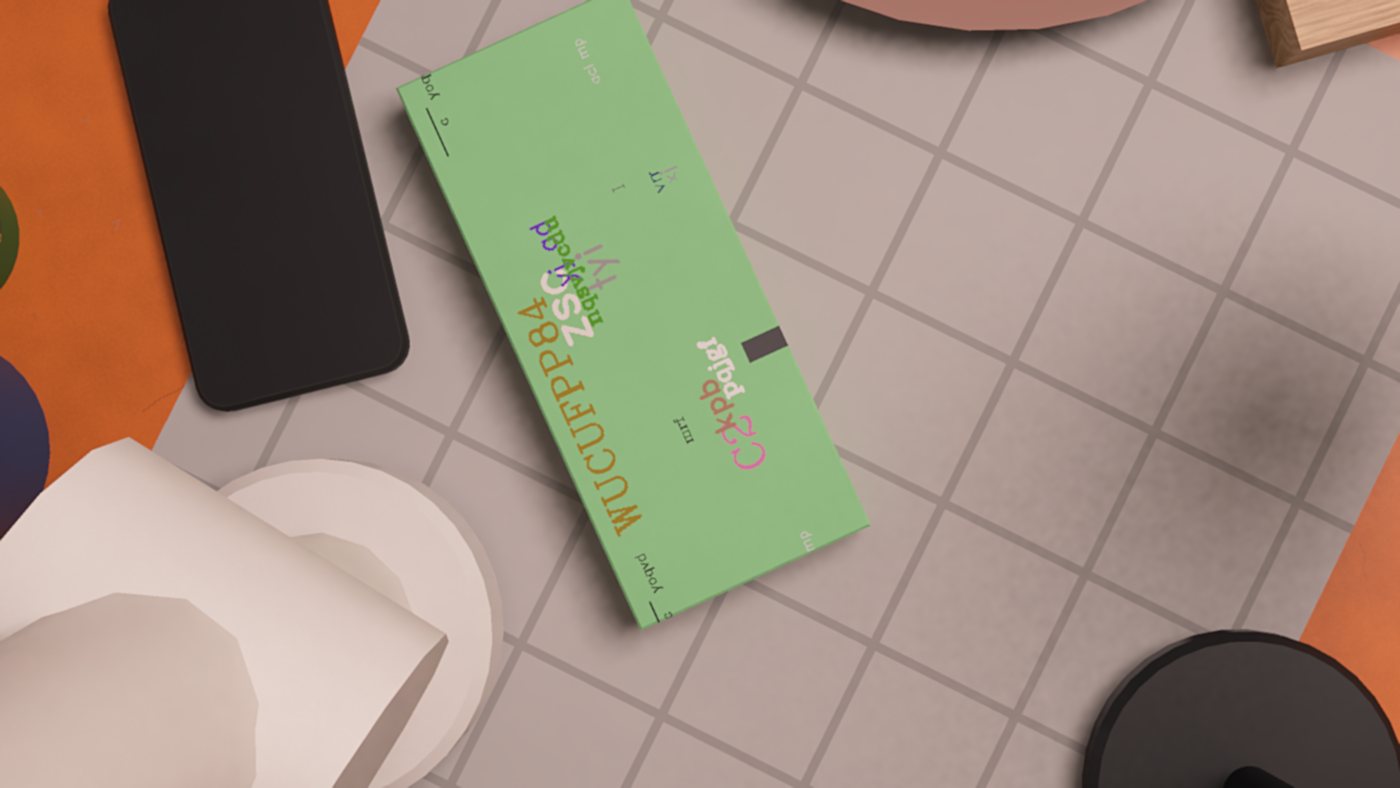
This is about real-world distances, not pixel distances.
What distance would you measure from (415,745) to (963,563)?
0.184 m

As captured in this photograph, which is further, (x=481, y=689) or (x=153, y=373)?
(x=153, y=373)

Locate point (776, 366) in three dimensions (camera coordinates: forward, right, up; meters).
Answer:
(0.545, 0.024, 0.009)

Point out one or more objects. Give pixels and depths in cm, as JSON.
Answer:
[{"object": "box", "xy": [632, 308], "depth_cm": 54.7}]

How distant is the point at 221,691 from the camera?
1.196ft

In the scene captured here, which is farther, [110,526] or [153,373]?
[153,373]

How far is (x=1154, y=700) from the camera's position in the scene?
0.548 m

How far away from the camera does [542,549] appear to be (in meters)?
0.567

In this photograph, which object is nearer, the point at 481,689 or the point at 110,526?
the point at 110,526

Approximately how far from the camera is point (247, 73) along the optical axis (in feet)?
1.861

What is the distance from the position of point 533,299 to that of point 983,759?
20.7cm

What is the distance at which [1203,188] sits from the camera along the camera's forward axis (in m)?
0.569

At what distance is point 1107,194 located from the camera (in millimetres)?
569

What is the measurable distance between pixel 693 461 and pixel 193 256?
17.7 centimetres

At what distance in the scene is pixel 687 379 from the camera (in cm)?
54.5

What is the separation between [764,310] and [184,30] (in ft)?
0.695

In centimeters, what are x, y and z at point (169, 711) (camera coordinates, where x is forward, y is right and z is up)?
(34.4, -10.5, -6.3)

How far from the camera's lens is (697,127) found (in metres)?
0.572
